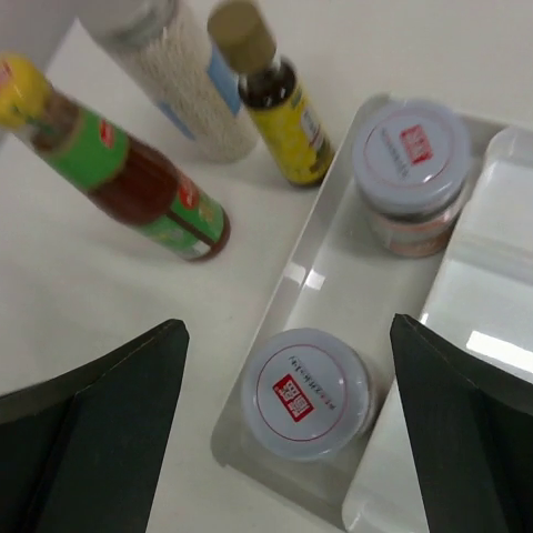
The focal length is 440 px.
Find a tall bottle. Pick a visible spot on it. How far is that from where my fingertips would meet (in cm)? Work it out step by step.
Where the fingertips would meet: pixel (288, 327), depth: about 14.9 cm
Tall bottle: pixel (124, 174), depth: about 24.2 cm
Forward = object depth - fingertip depth = 24.2 - 14.9 = 9.3 cm
Right of the fingertips: about -9.4 cm
Down from the fingertips: about -7.2 cm
Straight-line distance = sqrt(forward^2 + right^2 + down^2) = sqrt(9.3^2 + (-9.4)^2 + (-7.2)^2) = 15.1 cm
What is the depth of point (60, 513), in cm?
7.3
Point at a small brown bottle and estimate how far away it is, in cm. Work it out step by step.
Position in the image: (272, 94)
Edges: (245, 105), (297, 80)
Size in pixels = sqrt((297 - 245)^2 + (105 - 80)^2) = 58 px
Real size: about 3.3 cm
Depth = focal length * real size / size in pixels = 440 * 3.3 / 58 = 25.0 cm
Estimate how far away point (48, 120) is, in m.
0.200
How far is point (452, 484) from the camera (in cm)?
9.1
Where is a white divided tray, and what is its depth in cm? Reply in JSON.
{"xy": [343, 288], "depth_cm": 31.7}
